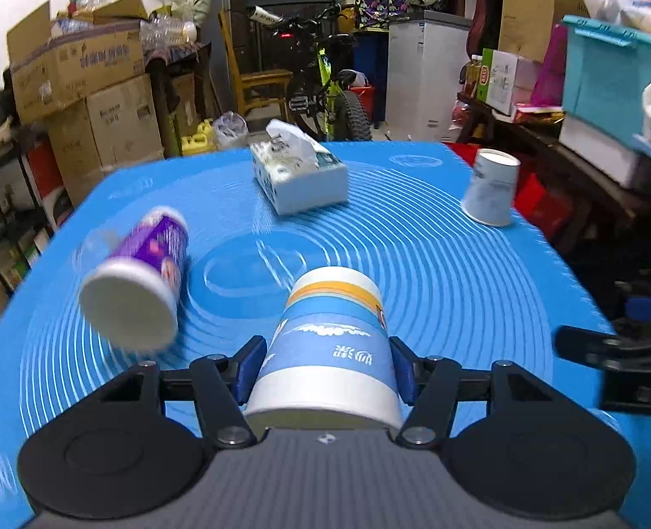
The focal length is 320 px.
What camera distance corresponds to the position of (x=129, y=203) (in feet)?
1.348

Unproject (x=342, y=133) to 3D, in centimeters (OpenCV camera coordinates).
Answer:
(4.9, -37.6, 85.2)

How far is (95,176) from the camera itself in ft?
2.645

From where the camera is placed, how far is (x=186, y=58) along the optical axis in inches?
46.62

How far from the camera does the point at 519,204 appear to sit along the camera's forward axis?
2.498 ft

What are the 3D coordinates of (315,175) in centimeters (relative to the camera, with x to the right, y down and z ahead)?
(-1.1, -9.8, 33.9)

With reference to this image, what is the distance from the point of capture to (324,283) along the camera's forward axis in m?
0.149

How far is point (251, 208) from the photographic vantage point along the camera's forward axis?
1.237 feet

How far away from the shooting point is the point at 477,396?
9.0 cm

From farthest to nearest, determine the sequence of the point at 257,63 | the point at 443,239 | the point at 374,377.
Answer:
1. the point at 257,63
2. the point at 443,239
3. the point at 374,377

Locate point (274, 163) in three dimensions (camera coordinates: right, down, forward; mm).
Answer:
(-59, -117, 352)

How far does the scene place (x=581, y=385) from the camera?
177mm

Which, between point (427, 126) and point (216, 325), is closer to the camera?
point (216, 325)

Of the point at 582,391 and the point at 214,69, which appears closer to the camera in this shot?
the point at 582,391

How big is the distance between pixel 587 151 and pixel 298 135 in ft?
2.287

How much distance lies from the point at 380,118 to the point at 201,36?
1.299 meters

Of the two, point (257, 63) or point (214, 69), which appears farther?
point (257, 63)

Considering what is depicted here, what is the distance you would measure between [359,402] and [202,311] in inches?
7.95

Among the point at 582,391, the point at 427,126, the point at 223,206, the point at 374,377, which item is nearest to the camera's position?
the point at 374,377

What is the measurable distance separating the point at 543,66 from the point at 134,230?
97.9 centimetres

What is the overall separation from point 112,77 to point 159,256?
994mm

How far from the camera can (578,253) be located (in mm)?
605

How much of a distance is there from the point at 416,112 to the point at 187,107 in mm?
1157
